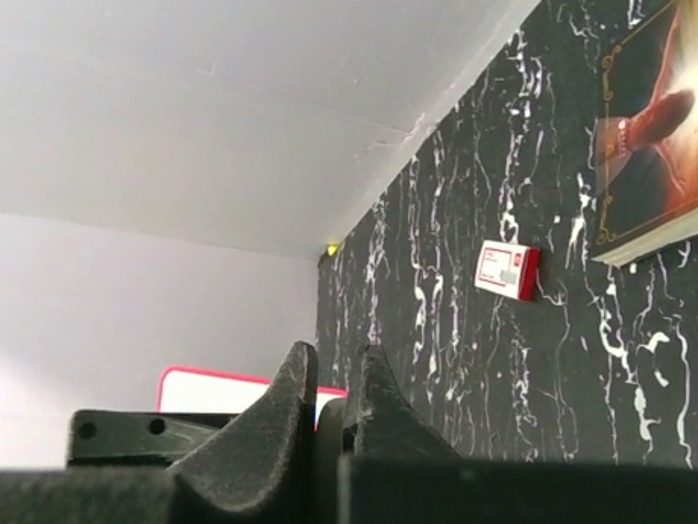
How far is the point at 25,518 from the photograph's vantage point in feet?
0.11

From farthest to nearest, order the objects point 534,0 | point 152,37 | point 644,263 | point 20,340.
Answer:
point 20,340
point 152,37
point 534,0
point 644,263

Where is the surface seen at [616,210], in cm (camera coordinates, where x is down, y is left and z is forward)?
(-3.0, -15.4, 37.3)

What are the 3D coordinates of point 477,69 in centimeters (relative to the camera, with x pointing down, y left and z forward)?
(-18.2, -12.2, 62.4)

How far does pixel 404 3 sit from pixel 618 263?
0.32 meters

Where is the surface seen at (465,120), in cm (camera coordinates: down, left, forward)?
(-13.6, -11.2, 63.6)

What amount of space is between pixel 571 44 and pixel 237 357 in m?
0.71

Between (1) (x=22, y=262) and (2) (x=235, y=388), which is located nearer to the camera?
(2) (x=235, y=388)

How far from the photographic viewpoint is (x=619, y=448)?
361 millimetres

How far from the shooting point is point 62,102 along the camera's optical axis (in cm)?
74.3

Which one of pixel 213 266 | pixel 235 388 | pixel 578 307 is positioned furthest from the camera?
pixel 213 266

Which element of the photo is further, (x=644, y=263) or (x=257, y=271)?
(x=257, y=271)

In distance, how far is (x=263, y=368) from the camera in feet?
3.47

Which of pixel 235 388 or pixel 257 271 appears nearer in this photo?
pixel 235 388

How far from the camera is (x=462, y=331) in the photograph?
567mm

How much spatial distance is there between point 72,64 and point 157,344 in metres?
0.45

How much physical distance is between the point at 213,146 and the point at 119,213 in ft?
0.83

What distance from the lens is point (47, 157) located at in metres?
0.84

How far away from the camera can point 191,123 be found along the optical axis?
30.34 inches

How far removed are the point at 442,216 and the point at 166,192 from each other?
0.45 metres

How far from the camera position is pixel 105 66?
0.68 metres

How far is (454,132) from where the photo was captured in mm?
652

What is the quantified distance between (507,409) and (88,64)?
0.53m
